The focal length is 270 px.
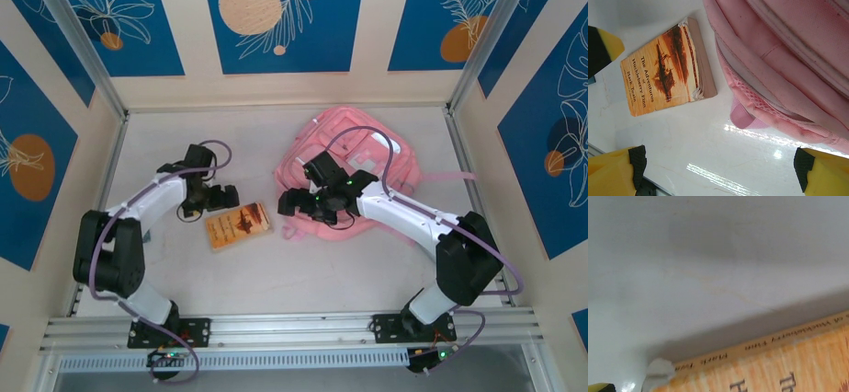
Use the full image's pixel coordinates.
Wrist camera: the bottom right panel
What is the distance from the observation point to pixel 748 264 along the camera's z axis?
136 mm

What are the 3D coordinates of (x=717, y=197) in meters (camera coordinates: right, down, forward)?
(0.000, -0.046, 0.128)

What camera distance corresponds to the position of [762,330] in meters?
0.14

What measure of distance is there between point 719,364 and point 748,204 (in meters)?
0.08

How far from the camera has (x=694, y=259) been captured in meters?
0.13

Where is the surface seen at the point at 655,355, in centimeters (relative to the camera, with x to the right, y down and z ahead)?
(-3.2, 3.2, 14.3)

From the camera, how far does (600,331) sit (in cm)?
13.9

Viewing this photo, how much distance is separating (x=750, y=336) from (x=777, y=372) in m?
0.03

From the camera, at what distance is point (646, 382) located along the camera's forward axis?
131 millimetres

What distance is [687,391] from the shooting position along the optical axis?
0.414 ft

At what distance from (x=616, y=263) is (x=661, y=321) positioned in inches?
1.38

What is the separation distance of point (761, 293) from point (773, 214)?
40 millimetres

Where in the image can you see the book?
[814,372]

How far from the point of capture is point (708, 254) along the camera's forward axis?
0.438 feet

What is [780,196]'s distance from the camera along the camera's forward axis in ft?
0.43
